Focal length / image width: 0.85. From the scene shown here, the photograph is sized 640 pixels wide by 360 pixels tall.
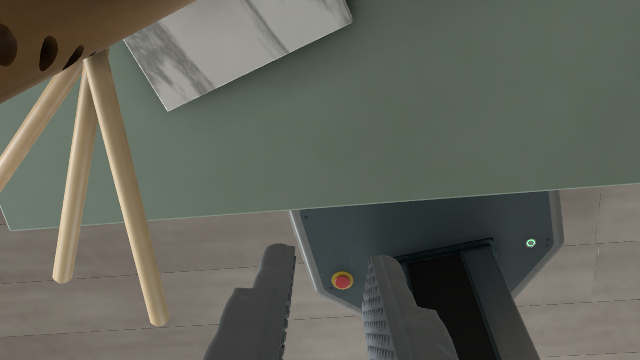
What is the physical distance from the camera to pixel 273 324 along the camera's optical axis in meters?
0.14

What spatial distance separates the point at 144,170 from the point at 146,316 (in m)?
1.19

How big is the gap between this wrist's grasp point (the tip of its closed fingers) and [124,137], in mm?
114

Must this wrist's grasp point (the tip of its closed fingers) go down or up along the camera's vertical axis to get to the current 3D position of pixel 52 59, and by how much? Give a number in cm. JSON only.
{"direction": "up", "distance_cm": 7.5}

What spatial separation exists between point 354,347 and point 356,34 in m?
1.31

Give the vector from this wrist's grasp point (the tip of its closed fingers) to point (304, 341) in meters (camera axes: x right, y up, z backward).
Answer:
(-0.049, -0.438, -1.399)

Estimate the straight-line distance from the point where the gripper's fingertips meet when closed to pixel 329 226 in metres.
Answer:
0.93

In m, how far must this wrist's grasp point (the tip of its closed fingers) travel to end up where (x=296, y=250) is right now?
1.28

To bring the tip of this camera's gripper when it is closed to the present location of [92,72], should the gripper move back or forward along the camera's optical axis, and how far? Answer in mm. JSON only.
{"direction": "forward", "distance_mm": 23}

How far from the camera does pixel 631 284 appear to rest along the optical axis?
1474 millimetres

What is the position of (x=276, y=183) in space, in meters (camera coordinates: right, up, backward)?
(-0.041, -0.003, -0.518)

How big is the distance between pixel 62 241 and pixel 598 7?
0.43 meters

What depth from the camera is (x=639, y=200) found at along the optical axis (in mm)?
1367

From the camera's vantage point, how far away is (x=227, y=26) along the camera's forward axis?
424 mm

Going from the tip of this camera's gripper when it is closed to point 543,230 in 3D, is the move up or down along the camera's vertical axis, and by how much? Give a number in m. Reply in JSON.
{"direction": "down", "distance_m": 0.066}

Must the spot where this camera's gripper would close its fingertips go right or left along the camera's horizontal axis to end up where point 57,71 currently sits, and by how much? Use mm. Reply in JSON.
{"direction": "left", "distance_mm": 89}

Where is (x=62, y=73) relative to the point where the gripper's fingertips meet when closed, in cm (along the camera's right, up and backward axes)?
(-13.3, 9.1, -6.9)

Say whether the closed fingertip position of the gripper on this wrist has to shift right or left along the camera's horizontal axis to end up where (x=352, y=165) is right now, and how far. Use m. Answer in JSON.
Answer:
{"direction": "right", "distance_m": 0.027}

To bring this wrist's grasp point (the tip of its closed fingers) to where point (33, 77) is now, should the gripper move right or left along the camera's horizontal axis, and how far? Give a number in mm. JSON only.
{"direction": "left", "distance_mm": 87}

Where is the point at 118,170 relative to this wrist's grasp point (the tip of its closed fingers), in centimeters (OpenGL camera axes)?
(-9.5, 4.2, -4.2)
